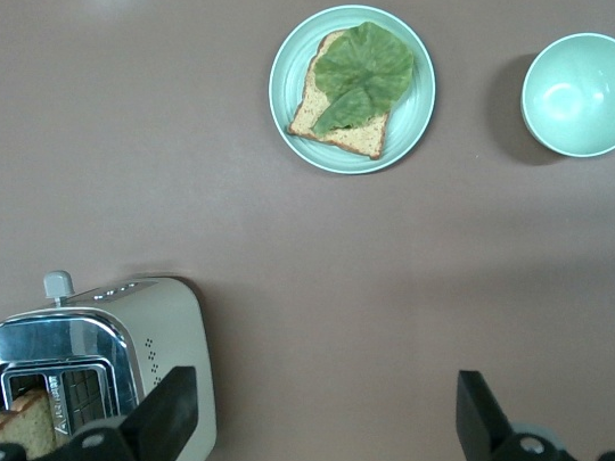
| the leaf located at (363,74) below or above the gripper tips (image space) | above |
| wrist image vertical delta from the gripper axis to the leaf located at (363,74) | 213 mm up |
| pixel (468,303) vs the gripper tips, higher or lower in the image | higher |
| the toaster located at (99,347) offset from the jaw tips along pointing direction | 241 mm |
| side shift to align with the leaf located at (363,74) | 20 mm right |
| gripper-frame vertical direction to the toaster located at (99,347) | down |
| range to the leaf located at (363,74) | 528 mm |
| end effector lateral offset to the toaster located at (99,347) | 230 mm left |
